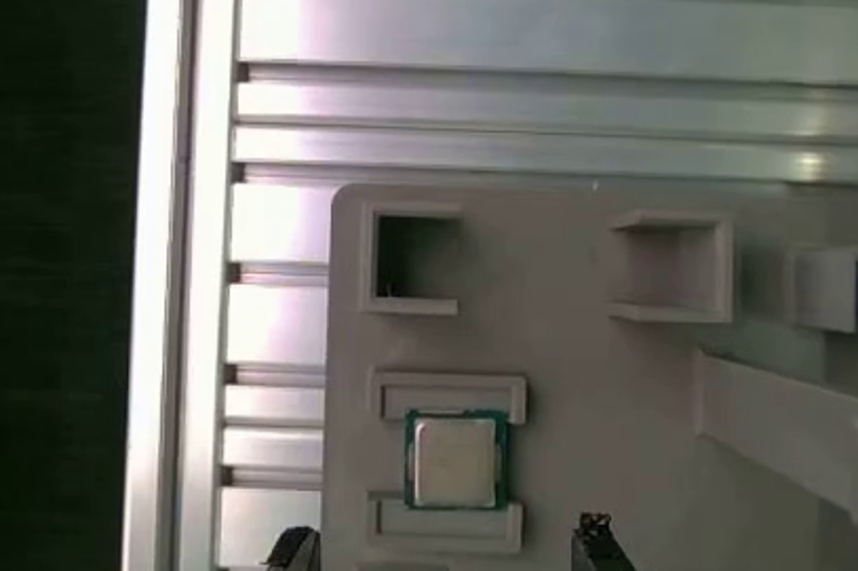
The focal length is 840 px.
Once the photo is flipped top to bottom, which side of the frame holds the tray at x=610, y=414, left or right? Format: JSON Answer: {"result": "right"}
Does a rightward nudge carry the tray at x=610, y=414 toward the centre or away from the centre of the image? Format: JSON Answer: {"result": "away from the centre"}
